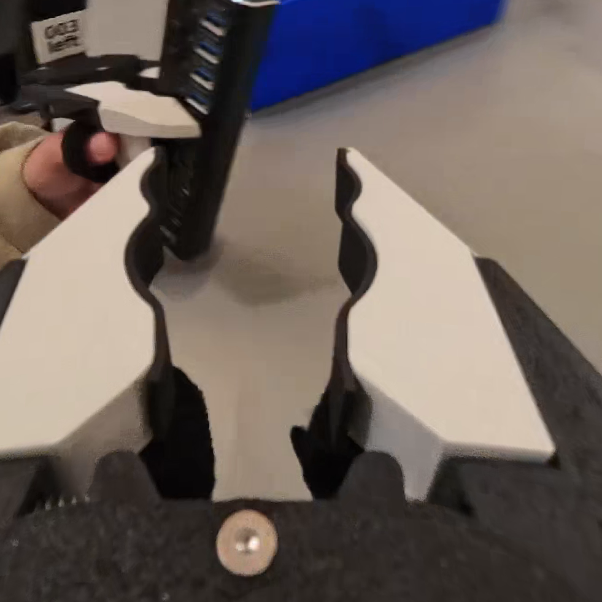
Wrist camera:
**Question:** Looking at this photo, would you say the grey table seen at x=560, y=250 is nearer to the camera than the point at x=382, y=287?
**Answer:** no

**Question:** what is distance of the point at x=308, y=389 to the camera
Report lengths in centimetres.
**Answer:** 31.2 cm

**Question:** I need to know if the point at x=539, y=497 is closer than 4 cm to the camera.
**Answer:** no

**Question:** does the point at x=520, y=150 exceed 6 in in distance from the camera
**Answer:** yes

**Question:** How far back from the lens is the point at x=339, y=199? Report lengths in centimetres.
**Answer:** 12.7 cm

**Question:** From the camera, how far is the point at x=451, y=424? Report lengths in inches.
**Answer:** 2.8 in

